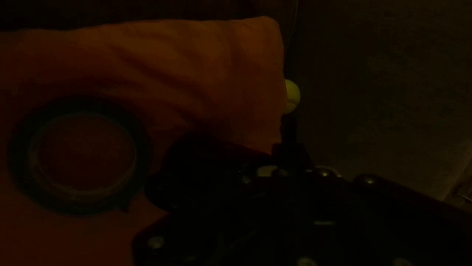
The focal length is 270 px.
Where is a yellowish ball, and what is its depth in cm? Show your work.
Pixel: (292, 88)
Endpoints: (292, 82), (292, 111)
Size in pixels = 111 - 82 = 29 px
Actual size ~ 4.7 cm
Distance from the camera = focal length * actual size / size in pixels = 270 * 4.7 / 29 = 43.8 cm
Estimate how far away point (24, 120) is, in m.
0.211
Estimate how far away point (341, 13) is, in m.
0.379
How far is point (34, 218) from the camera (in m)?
0.260
